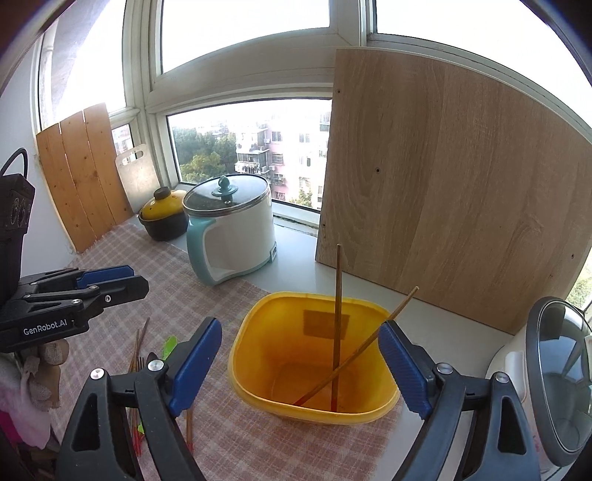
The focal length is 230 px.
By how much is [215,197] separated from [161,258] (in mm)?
234

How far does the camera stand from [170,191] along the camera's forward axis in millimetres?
533

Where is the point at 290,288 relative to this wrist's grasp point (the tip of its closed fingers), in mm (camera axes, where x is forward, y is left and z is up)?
(287, 15, -21)

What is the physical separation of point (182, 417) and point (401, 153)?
49.6cm

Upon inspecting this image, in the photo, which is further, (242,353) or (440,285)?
(440,285)

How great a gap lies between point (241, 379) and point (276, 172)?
1.694 ft

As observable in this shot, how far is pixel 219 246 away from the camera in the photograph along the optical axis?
37.1 centimetres

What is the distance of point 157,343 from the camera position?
0.314 meters

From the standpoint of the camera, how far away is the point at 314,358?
0.288 metres

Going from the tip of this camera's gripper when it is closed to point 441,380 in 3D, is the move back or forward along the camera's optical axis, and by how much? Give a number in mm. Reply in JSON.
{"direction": "back", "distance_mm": 65}

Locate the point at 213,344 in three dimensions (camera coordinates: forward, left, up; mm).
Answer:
(105, 43, -45)

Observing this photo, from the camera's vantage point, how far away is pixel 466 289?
323 millimetres

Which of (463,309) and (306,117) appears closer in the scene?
(463,309)

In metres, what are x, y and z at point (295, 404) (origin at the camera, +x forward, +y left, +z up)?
(0.244, 0.004, -0.185)

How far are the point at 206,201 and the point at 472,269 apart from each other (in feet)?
1.562

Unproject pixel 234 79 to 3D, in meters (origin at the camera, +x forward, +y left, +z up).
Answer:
(0.375, 0.142, 0.394)

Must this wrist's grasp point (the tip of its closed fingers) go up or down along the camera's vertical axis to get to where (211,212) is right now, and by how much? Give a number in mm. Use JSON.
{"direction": "up", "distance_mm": 107}

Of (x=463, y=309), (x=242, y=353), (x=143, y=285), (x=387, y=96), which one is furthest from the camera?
(x=463, y=309)

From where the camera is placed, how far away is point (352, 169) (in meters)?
0.345

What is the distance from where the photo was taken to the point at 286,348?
27.6 cm

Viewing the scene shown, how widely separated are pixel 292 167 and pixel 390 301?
15.25 inches

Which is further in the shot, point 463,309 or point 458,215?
point 463,309

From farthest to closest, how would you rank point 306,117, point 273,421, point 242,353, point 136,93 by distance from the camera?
point 136,93 > point 306,117 > point 273,421 > point 242,353

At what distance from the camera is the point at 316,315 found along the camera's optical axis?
0.237 metres

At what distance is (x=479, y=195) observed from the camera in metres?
0.251

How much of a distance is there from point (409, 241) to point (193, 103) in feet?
2.134

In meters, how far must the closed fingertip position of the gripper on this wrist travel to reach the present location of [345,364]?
0.117
